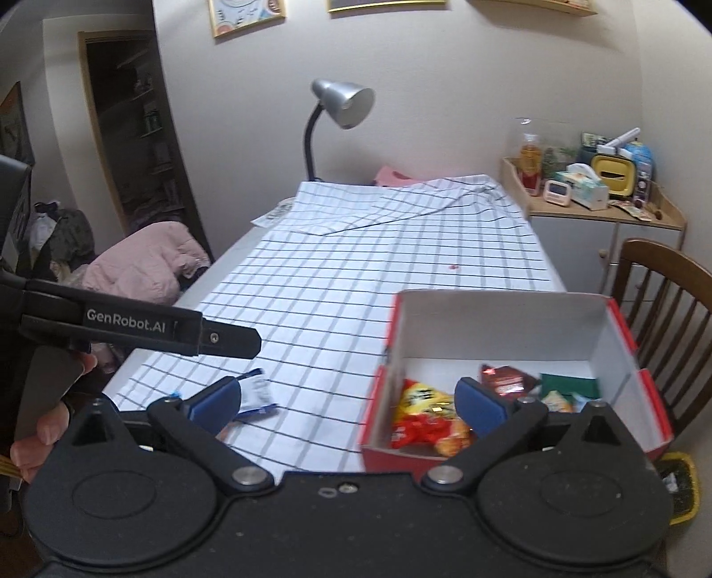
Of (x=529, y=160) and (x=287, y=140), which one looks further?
(x=287, y=140)

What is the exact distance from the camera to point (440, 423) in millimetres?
299

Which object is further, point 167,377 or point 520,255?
point 520,255

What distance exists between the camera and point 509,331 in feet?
1.262

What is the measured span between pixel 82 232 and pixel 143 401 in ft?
6.021

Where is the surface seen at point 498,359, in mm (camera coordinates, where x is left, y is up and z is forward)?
(-200, -76, 413)

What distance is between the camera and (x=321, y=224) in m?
0.870

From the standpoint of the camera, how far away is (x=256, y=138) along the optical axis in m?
1.121

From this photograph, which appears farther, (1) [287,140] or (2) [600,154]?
(1) [287,140]

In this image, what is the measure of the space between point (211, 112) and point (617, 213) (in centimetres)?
146.1

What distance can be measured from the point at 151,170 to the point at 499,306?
3709mm

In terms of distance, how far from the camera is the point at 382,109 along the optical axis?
98.0 centimetres

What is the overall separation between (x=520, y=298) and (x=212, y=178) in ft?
4.269

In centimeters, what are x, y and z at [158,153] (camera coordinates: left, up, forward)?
(197.5, 154.6, 275.6)

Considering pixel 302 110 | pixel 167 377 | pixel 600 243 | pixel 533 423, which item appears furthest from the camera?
pixel 302 110

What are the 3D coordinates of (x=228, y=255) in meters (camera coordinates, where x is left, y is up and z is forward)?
(0.319, 0.125, 0.825)

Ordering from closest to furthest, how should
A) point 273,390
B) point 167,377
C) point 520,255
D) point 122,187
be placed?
point 273,390 < point 167,377 < point 520,255 < point 122,187

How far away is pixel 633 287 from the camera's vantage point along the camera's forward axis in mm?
694

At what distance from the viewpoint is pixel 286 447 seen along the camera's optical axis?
35.8 cm

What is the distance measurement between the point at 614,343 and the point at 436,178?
924mm

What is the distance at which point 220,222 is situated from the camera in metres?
1.373

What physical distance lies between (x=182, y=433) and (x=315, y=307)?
0.516m

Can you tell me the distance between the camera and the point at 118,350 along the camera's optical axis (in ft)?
3.535
